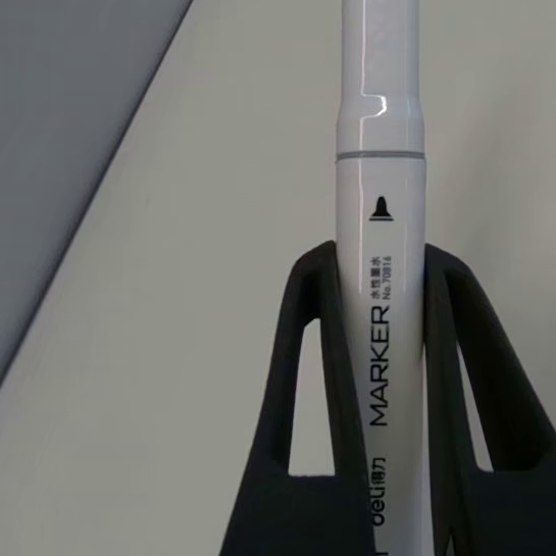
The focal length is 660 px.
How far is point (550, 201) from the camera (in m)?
0.20
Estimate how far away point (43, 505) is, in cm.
27.3
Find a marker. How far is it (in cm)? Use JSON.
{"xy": [382, 121], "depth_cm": 11.3}
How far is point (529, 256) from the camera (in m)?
0.20
